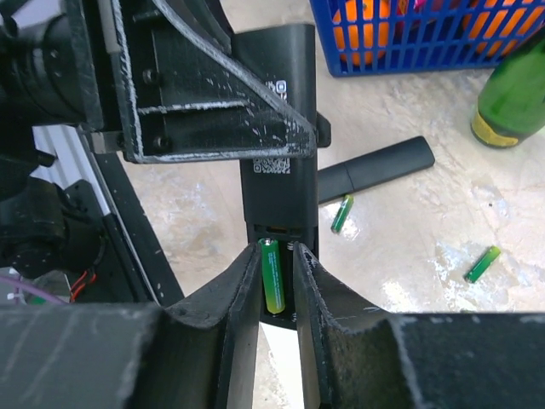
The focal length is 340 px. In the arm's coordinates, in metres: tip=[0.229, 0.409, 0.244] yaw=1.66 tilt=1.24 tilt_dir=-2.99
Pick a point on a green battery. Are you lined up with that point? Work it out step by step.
Green battery: at (273, 285)
Where the gripper would land if lowered vertically: (284, 259)
Error right in the picture ≈ -0.007 m
Error up in the picture ≈ -0.011 m
Picture right, in the arm's axes = (cos(yaw), sin(yaw)) = (cos(1.66), sin(1.66)) = (-0.089, 0.996)
Picture up, in the arm's axes = (-sin(yaw), cos(yaw)) = (-0.996, -0.089)
Move = error right × picture right + error up × picture up = -0.007 × (-0.089, 0.996) + (-0.011) × (-0.996, -0.089) = (0.012, -0.006) m
New position = tip + move = (0.229, 0.409) + (0.012, -0.006) = (0.241, 0.403) m
Length of the move = √(0.012² + (-0.006)²) = 0.013 m
Lined up (within 0.02 m)? 0.013 < 0.02, so yes
